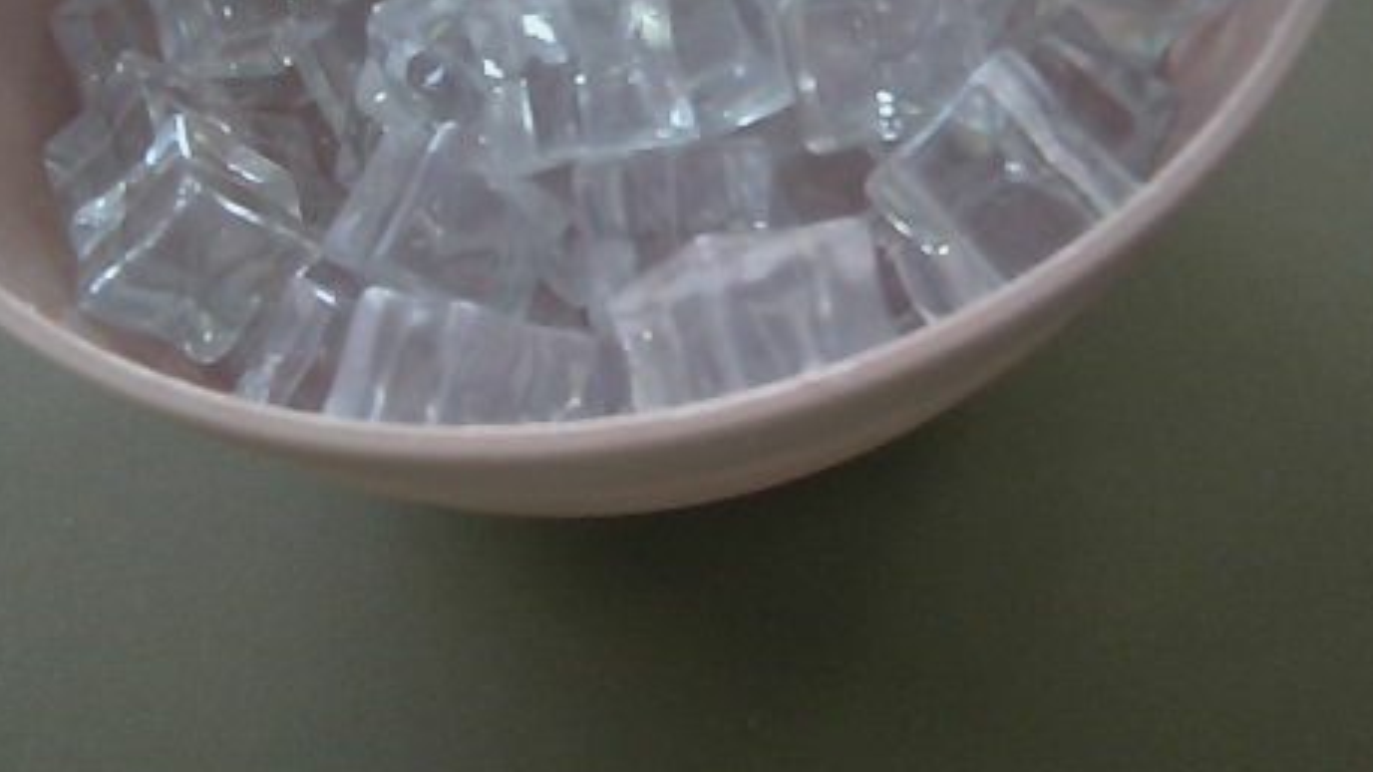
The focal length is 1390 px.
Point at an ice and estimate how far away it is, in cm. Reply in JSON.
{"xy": [423, 360], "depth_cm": 17.0}
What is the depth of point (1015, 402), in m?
0.233
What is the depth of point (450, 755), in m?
0.214
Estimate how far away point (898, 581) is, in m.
0.220
